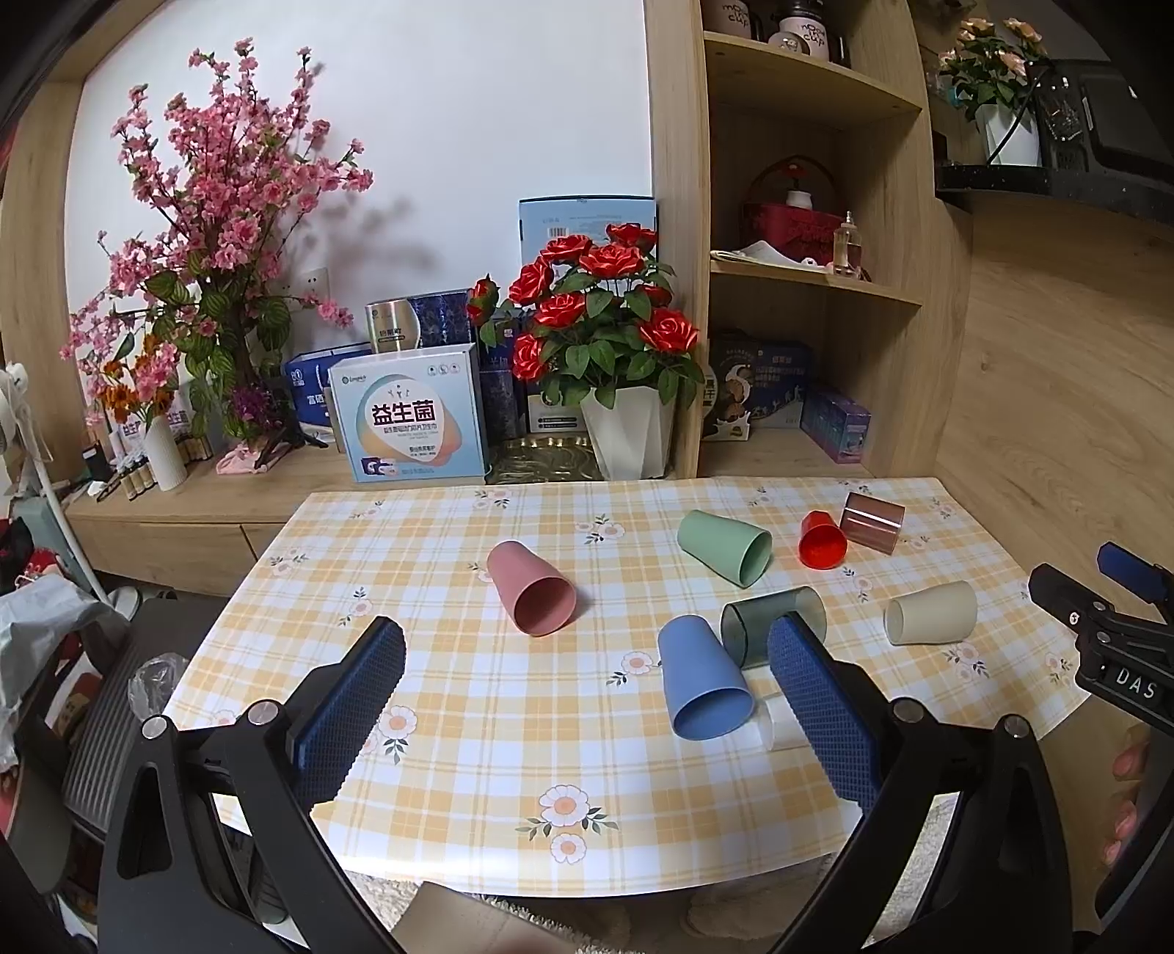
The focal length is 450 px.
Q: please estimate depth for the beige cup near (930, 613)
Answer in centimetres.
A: 36.8 centimetres
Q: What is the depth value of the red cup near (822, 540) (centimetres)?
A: 53.3 centimetres
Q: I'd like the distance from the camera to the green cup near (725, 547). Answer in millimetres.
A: 497 millimetres
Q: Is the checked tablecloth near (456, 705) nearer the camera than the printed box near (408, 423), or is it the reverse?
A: The checked tablecloth
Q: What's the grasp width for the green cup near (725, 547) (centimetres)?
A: 6.6 centimetres
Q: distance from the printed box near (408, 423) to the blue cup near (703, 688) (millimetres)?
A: 662 millimetres
